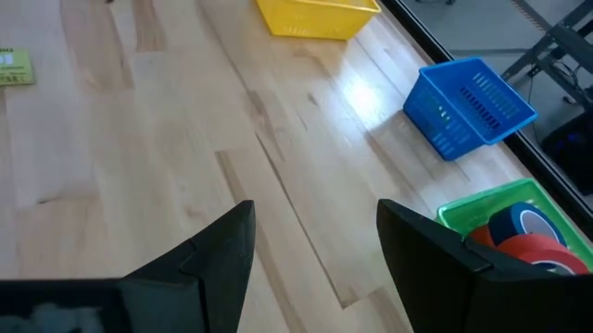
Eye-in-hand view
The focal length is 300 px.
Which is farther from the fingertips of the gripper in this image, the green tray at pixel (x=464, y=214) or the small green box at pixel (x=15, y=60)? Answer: the small green box
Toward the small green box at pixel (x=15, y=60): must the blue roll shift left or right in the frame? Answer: left
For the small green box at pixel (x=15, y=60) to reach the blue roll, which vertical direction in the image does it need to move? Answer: down
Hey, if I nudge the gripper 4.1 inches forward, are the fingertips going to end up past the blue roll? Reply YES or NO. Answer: NO
